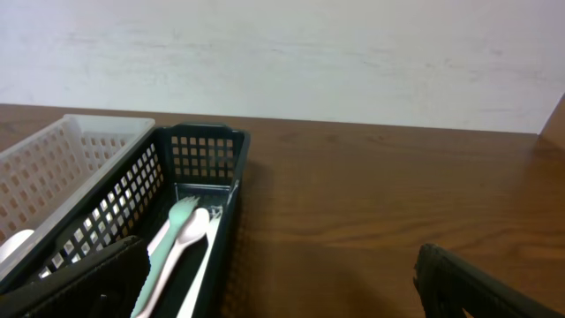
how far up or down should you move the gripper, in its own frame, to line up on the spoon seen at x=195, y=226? Down 12.4 cm
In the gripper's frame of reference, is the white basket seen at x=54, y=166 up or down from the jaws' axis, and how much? Down 7.9 cm
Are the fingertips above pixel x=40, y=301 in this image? Yes
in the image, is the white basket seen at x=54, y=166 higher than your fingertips Yes
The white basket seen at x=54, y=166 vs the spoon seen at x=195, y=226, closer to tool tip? The spoon
